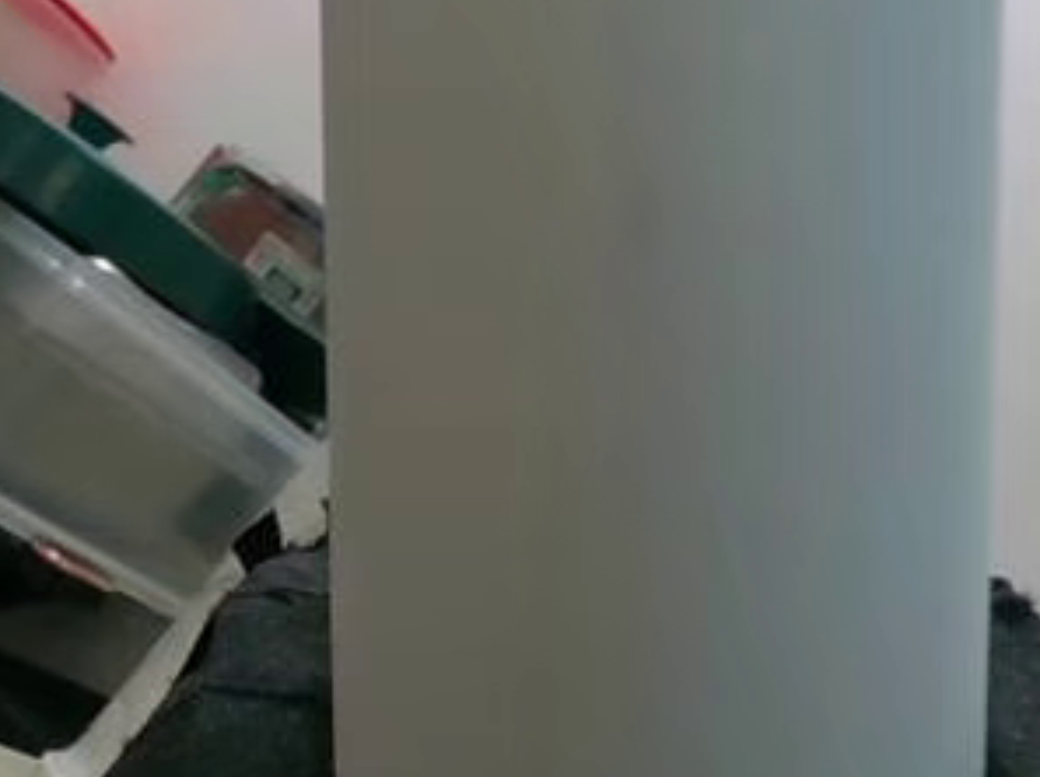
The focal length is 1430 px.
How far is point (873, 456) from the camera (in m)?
0.057
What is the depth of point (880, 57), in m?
0.056
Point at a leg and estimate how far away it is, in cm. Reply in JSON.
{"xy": [663, 386], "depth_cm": 5.5}
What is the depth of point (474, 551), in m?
0.057
